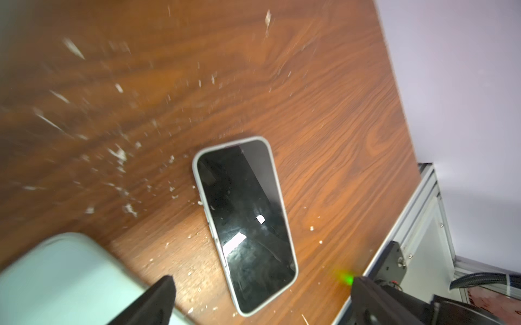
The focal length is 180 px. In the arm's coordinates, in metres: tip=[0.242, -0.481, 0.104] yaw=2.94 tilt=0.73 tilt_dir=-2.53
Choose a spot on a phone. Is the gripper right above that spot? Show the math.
Phone: pixel (245, 225)
Going straight down, the gripper lands at: (214, 237)
Gap right in the picture: about 0.030 m
Gap up in the picture: about 0.007 m
Picture right, in the arm's axes = (cos(yaw), sin(yaw)) = (cos(2.94), sin(2.94)) = (-0.980, 0.200)
Picture up, in the arm's axes = (-sin(yaw), cos(yaw)) = (-0.200, -0.980)
Move = gap right * picture right + gap up * picture up = 0.030 * (-0.980, 0.200) + 0.007 * (-0.200, -0.980) = (-0.031, -0.001) m
Target = tip + move = (0.242, -0.481) + (-0.031, -0.001) = (0.211, -0.482) m
Distance to move = sqrt((-0.031)^2 + (-0.001)^2) = 0.031 m
Lined up (within 0.02 m)? 0.031 >= 0.02, so no
